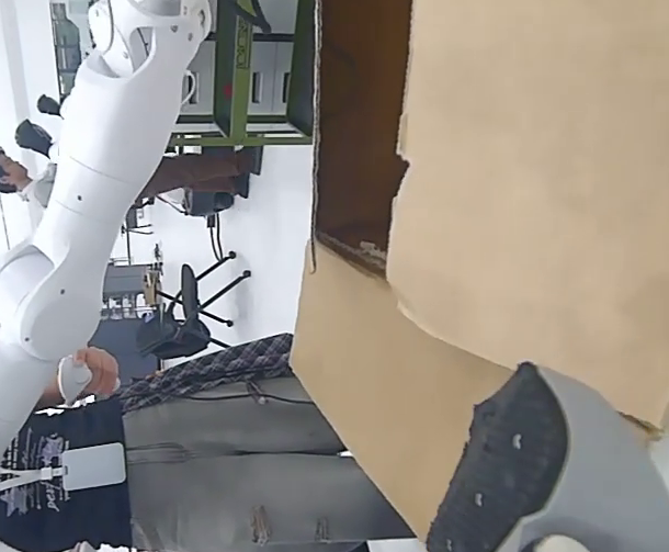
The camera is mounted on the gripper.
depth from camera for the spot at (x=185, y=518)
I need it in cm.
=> 84.7 centimeters.
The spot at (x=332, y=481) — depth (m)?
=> It's roughly 0.948 meters from the lens.
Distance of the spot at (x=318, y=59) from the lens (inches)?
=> 16.3 inches.
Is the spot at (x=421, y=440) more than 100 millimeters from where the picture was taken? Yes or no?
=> yes
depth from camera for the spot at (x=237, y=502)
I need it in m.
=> Maybe 0.874 meters.
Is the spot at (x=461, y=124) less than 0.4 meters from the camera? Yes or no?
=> yes
